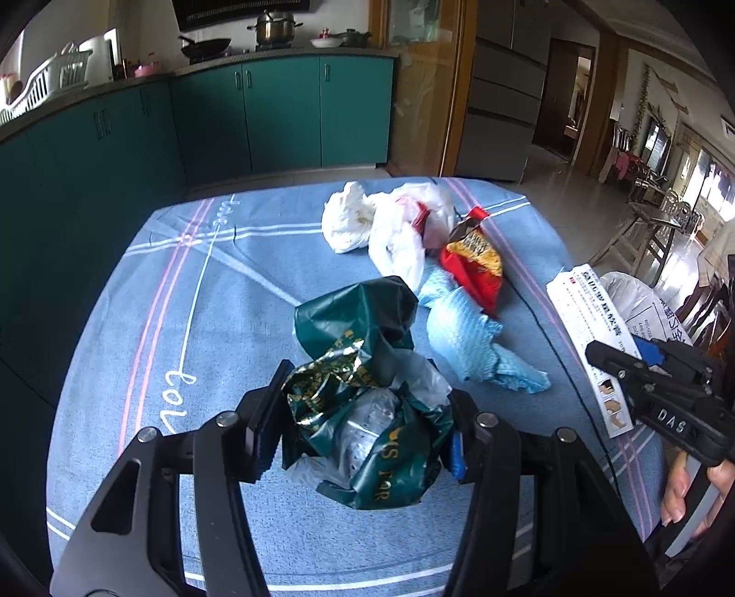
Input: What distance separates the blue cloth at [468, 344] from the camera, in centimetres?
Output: 15.2 centimetres
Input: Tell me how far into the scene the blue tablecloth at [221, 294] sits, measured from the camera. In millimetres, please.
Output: 219 millimetres
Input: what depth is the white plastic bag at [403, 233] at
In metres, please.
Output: 0.199 metres
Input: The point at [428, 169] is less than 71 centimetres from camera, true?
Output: No
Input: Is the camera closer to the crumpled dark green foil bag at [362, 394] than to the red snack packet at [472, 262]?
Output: Yes
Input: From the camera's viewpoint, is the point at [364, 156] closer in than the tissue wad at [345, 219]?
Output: No
